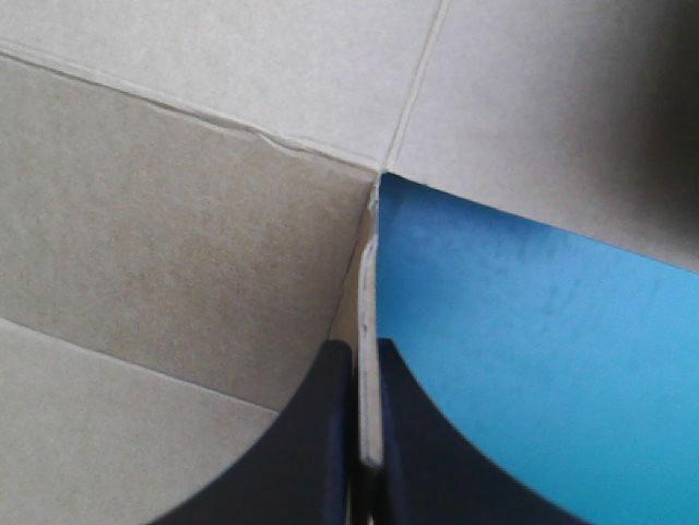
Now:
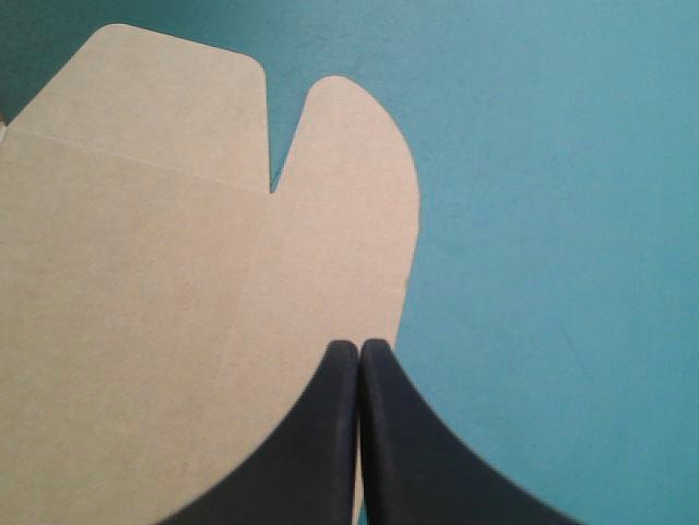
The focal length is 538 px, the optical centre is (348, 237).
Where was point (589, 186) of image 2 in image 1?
out of view
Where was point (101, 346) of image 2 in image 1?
out of view
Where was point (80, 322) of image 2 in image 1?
out of view
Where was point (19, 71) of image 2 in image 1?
out of view
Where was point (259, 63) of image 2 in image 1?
out of view
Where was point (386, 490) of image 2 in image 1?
on the gripper
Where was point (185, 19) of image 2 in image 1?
out of view
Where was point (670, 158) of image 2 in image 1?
out of view
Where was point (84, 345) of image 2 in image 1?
out of view
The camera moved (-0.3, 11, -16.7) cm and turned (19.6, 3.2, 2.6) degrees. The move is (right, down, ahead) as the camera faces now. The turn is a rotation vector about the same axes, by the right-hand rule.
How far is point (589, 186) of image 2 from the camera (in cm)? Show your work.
Same point in image 1: out of view, so can't triangulate
Estimated depth ≈ 37.7 cm
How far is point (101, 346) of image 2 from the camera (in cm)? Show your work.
Same point in image 1: out of view, so can't triangulate
Estimated depth ≈ 32.9 cm
